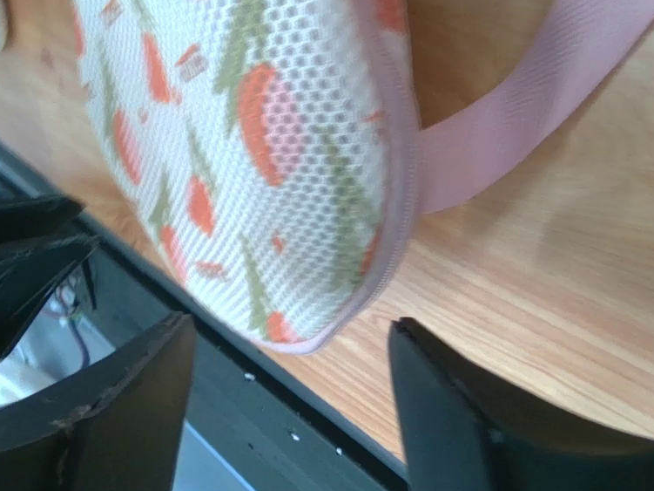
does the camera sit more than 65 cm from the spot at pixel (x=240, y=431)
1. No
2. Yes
1. No
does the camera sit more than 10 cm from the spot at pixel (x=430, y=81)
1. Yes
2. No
1. Yes
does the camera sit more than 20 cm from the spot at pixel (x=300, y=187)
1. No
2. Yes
1. No
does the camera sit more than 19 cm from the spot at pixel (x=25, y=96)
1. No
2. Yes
2. Yes
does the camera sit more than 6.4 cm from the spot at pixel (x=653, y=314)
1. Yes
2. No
1. Yes
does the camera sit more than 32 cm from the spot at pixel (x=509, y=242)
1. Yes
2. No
2. No
